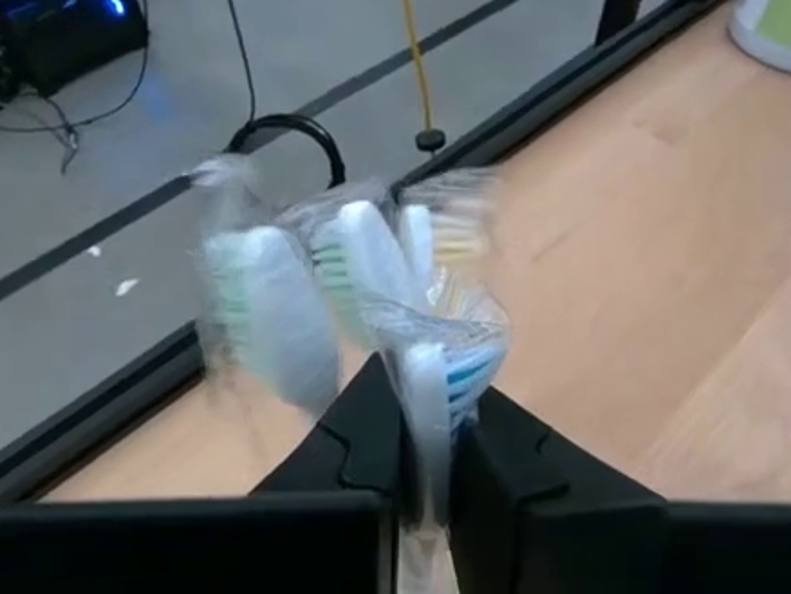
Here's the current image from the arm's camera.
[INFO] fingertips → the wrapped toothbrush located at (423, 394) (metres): 0.03
